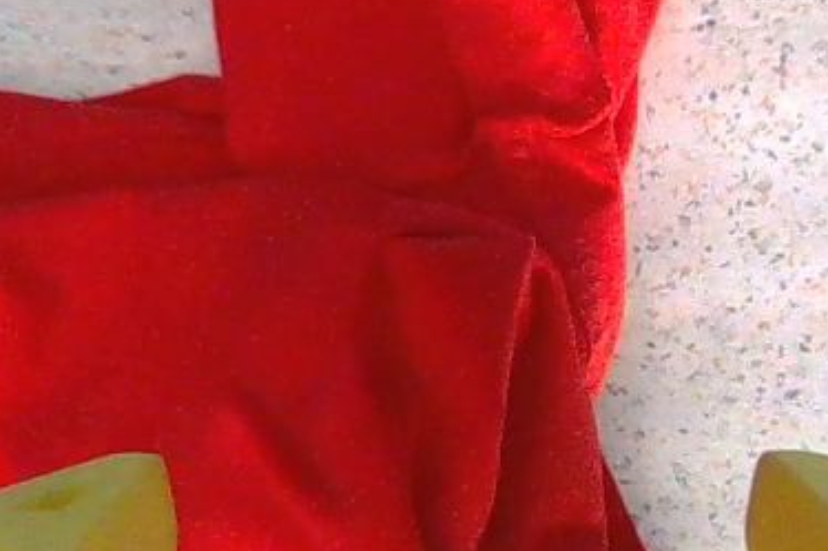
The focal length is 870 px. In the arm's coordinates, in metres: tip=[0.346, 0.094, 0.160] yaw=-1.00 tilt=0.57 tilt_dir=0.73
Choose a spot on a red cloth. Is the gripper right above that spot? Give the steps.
Red cloth: at (426, 286)
Going straight down, the gripper lands at: (488, 418)
Error right in the picture ≈ -0.012 m
Error up in the picture ≈ 0.021 m
Picture right, in the arm's axes = (cos(yaw), sin(yaw)) = (cos(-1.00), sin(-1.00)) = (0.540, -0.841)
Picture up, in the arm's axes = (-sin(yaw), cos(yaw)) = (0.841, 0.540)
Move = error right · picture right + error up · picture up = -0.012 · (0.540, -0.841) + 0.021 · (0.841, 0.540) = (0.011, 0.021) m
Target = tip + move = (0.346, 0.094) + (0.011, 0.021) = (0.357, 0.115) m
Distance to move = √(0.011² + 0.021²) = 0.024 m
Lined up (within 0.02 m)? 0.024 ≥ 0.02, so no
